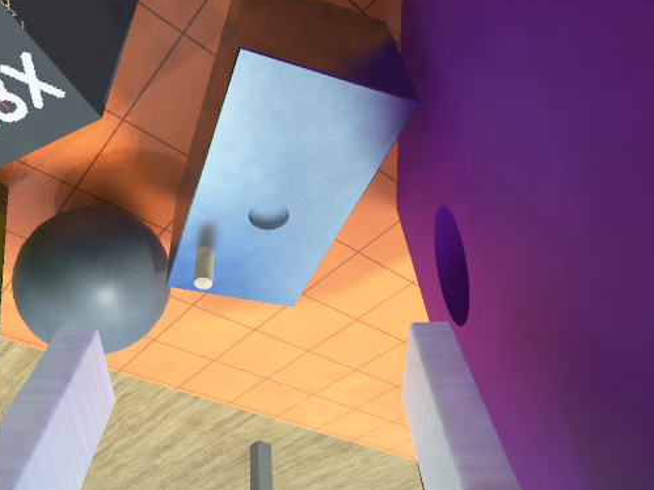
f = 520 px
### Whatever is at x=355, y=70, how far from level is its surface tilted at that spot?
90°

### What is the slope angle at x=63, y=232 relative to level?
88°

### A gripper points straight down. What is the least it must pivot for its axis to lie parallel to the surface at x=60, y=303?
54°

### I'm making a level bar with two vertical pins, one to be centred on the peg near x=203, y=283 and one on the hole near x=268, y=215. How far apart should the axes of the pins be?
3 centimetres

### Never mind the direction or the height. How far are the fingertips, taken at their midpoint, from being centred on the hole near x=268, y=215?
2 centimetres

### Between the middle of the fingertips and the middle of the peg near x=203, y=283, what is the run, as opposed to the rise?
4 centimetres

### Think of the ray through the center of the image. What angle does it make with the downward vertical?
48°

